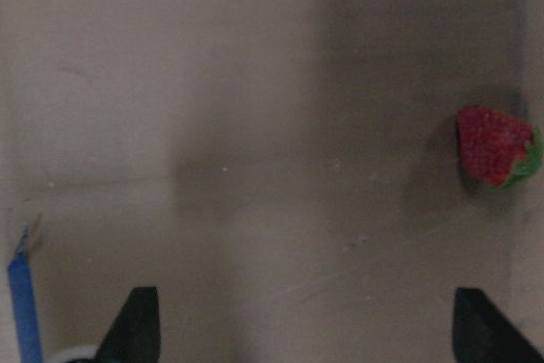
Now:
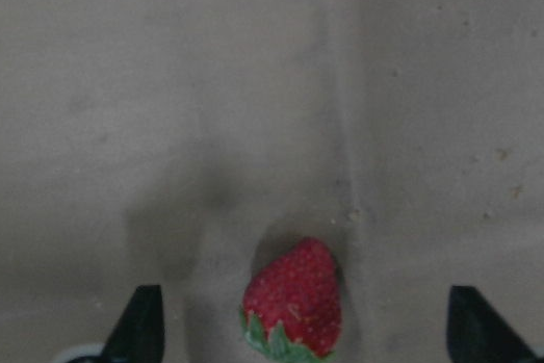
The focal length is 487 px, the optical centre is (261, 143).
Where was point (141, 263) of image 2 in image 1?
[401, 111]
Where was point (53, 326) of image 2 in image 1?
[333, 150]
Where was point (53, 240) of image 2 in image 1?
[348, 87]
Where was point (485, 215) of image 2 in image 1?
out of view
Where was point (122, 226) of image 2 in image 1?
[394, 82]
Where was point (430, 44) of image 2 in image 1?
out of view
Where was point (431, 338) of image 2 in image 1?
out of view
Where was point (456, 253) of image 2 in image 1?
out of view
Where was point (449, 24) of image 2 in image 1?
out of view
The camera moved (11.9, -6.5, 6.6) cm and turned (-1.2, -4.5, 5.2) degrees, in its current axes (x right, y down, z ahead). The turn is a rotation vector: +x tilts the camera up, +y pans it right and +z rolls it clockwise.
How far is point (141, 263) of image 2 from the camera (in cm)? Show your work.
In image 1: (401, 111)
Lens distortion: small
With the camera's turn undone = (401, 111) rotated by (1.2, 4.5, -5.2) degrees = (440, 85)
Shift in x = 440 − 141 = 299 px
Pixels from centre = 440 − 261 = 179 px
Depth = (focal length × move right − pixels from centre × move ahead) / shift = (487 × 11.9 − 179 × 6.6) / 299 = (5795.3 − 1181.4) / 299 = 4613.9 / 299 = 15.4 cm
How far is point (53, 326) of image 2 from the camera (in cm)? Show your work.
In image 1: (333, 150)
Lens distortion: small
With the camera's turn undone = (333, 150) rotated by (1.2, 4.5, -5.2) degrees = (372, 131)
Shift in x = 372 − 53 = 319 px
Pixels from centre = 372 − 261 = 111 px
Depth = (focal length × move right − pixels from centre × move ahead) / shift = (487 × 11.9 − 111 × 6.6) / 319 = (5795.3 − 732.6) / 319 = 5062.7 / 319 = 15.9 cm
